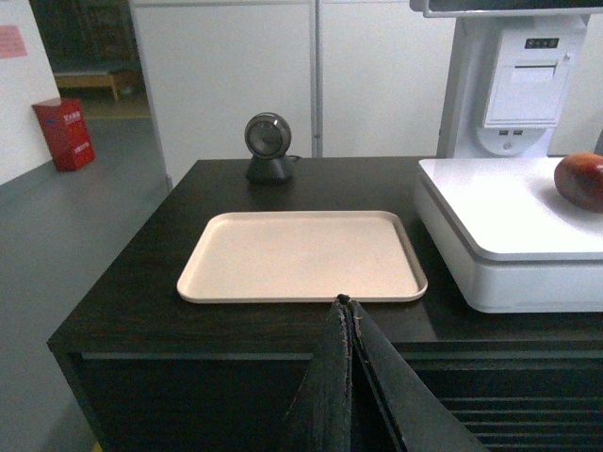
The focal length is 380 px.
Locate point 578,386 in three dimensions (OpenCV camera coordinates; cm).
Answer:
(28.8, 16.4, 40.5)

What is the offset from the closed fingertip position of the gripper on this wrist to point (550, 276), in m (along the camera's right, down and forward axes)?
(0.229, 0.019, 0.271)

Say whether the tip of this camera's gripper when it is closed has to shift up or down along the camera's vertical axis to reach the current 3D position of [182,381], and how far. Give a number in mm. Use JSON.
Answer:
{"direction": "down", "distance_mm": 140}

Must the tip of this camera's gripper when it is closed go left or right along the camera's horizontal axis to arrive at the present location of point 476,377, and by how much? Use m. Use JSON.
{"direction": "right", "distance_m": 0.167}

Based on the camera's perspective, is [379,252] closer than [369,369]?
No

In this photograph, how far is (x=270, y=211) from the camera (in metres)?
0.655

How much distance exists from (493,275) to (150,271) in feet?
1.360

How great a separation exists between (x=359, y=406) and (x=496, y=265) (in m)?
0.337

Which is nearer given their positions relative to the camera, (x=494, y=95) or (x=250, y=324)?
(x=250, y=324)

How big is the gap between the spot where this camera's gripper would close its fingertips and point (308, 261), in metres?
0.416

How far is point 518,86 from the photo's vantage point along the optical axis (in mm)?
584

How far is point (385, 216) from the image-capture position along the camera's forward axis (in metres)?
0.609

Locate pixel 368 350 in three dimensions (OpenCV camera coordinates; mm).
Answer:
(12, 24, 78)

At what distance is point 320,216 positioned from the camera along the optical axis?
62.0 cm

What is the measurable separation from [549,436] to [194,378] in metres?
0.416

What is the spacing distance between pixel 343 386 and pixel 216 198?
0.668 meters

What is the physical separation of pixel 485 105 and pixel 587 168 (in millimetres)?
228

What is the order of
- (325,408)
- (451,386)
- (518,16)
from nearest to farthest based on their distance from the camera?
1. (325,408)
2. (451,386)
3. (518,16)

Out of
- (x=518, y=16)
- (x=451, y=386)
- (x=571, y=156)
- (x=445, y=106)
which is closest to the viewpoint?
(x=451, y=386)

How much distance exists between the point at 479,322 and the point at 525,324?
0.155ft

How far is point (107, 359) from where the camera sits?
410 millimetres

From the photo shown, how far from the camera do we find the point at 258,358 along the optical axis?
0.397 metres

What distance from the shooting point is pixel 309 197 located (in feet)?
2.285

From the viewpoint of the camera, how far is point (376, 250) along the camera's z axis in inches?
20.91

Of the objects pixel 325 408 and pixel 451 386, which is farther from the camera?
pixel 451 386

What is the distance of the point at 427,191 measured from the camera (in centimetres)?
54.8

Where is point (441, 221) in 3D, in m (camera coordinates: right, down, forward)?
(0.167, -0.017, 0.483)
